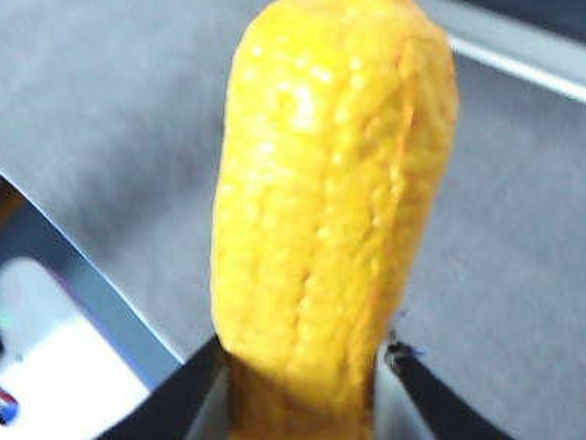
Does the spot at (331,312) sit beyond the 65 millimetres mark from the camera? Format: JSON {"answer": true}
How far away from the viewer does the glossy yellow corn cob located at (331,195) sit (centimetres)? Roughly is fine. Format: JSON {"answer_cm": 10}
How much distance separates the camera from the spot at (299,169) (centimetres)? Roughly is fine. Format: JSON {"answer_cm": 10}
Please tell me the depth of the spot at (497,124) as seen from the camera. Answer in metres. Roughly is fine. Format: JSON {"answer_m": 0.43}
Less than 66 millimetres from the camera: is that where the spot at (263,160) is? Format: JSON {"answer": false}
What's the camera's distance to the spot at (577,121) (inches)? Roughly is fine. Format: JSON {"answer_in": 16}
